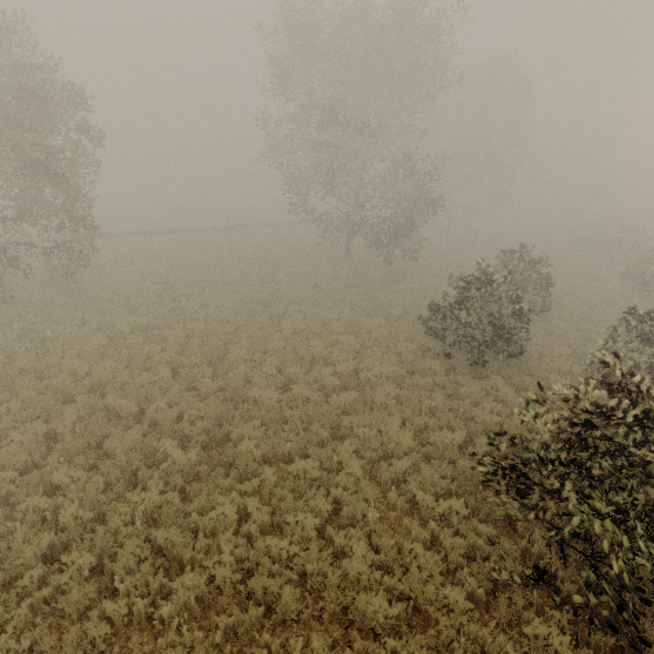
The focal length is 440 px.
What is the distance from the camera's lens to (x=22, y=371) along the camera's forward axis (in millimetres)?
13593

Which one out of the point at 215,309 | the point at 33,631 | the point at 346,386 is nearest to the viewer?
the point at 33,631

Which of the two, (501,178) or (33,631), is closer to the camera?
(33,631)

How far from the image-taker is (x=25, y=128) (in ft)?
54.5

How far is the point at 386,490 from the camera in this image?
32.1ft

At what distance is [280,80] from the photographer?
80.4 feet

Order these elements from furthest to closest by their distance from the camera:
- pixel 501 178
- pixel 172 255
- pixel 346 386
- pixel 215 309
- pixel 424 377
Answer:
1. pixel 501 178
2. pixel 172 255
3. pixel 215 309
4. pixel 424 377
5. pixel 346 386

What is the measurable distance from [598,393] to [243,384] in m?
8.93

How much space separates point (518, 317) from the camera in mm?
14890

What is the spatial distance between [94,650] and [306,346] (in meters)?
11.0

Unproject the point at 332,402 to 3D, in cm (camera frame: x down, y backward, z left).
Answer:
(207, -1259, -14)

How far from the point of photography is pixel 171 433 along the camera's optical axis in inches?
424

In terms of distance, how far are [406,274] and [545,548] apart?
2197cm

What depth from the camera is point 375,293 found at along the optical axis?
23.7 m

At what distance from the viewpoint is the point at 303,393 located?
12.7m

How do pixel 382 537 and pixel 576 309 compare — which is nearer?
pixel 382 537

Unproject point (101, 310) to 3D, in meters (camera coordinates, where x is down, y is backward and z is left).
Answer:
(-0.79, -19.47, 10.14)

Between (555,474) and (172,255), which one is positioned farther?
(172,255)

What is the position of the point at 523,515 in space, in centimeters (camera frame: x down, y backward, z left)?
(351, -878, -370)

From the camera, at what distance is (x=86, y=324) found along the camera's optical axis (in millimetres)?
17625

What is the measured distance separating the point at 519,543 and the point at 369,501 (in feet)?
9.04

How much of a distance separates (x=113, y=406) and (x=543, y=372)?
1337cm
